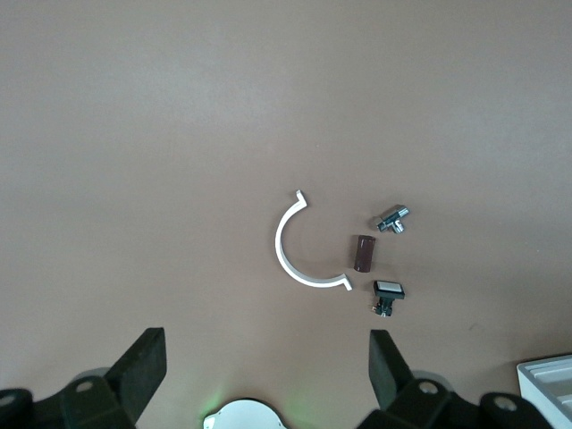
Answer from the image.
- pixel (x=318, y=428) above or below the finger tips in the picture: below
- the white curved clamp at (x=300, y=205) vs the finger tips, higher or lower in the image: higher
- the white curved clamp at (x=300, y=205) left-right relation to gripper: right
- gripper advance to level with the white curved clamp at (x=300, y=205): 43.7 centimetres
